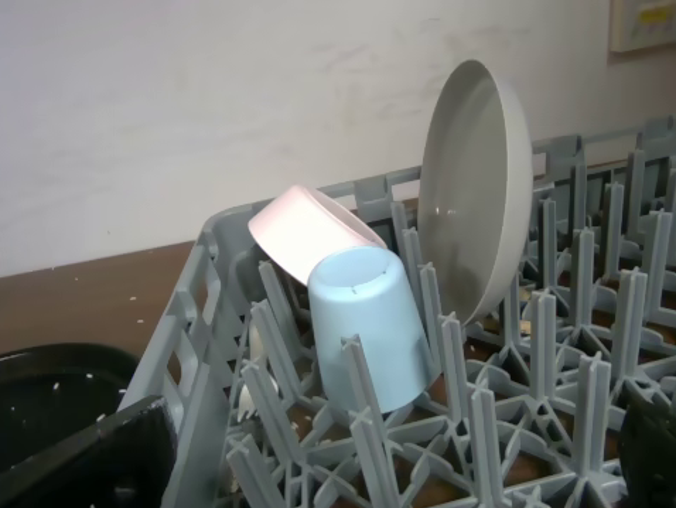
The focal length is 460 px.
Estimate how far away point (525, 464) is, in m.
0.254
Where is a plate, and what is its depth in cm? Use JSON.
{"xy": [477, 156], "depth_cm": 32.9}
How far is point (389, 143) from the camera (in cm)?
59.6
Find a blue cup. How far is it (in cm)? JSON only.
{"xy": [361, 297], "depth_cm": 25.2}
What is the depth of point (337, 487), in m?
0.250
